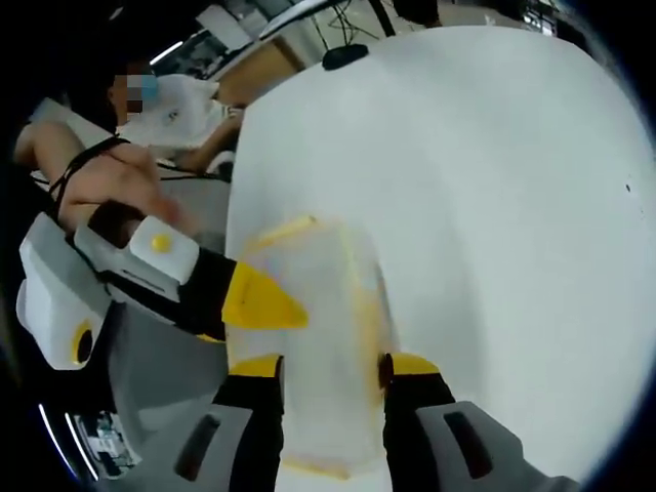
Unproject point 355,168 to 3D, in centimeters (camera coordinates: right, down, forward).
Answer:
(2.6, -9.5, 22.9)

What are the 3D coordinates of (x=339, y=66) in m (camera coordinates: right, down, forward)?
(0.016, -0.369, 0.310)

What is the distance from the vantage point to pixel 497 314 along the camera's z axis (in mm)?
133

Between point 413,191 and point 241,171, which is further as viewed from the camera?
point 241,171

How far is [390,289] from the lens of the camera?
0.181 meters

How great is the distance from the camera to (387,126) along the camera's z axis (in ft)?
0.740

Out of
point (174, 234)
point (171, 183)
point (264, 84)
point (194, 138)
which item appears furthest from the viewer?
point (264, 84)

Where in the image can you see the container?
(323, 308)

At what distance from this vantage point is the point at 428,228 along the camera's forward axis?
0.586ft

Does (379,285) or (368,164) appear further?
(368,164)

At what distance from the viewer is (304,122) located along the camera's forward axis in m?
0.297

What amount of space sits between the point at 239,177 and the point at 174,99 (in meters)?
0.681

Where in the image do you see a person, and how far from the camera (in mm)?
[180, 112], 547 mm

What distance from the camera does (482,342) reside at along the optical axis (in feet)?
0.438

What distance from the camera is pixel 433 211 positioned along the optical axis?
0.590 feet

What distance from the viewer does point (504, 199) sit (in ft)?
0.489

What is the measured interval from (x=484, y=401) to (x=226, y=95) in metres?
1.097

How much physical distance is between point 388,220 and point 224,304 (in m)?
0.159

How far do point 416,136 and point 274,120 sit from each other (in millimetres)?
271
